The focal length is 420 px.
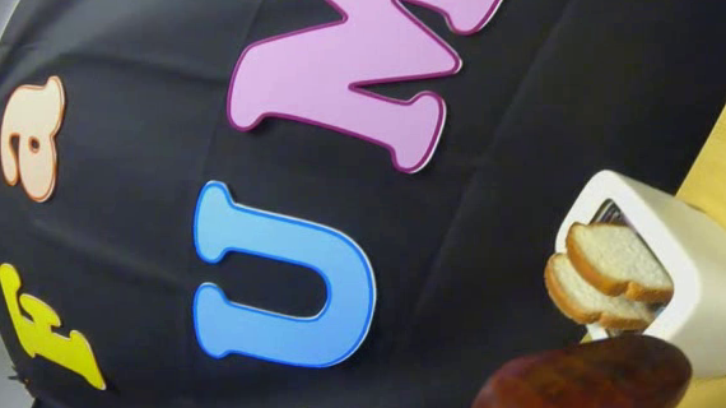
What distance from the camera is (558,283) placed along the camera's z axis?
308 mm

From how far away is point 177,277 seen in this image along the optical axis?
0.62m

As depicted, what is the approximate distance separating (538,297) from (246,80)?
57.3cm

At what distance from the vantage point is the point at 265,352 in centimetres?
65.1

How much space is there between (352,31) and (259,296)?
1.478ft

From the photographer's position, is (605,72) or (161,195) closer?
(605,72)

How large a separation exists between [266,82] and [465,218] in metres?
0.35

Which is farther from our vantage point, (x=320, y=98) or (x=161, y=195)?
(x=161, y=195)

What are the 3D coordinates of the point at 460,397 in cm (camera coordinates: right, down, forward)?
(15.7, 39.8, 65.9)

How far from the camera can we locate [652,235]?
26.9cm

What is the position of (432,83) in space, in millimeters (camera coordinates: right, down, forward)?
(81, -179, 513)

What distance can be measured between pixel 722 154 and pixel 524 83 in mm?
283

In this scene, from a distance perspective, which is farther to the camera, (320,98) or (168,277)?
(168,277)

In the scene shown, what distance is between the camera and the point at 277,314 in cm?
62.9

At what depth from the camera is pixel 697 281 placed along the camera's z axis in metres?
0.21

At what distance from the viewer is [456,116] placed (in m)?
0.52

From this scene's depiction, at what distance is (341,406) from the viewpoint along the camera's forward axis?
671mm

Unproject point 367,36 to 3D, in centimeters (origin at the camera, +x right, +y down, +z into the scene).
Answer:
(-1.1, -24.6, 50.2)

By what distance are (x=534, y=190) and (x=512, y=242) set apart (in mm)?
94

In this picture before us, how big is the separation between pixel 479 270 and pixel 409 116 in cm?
27.4

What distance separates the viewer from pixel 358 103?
53.1 centimetres
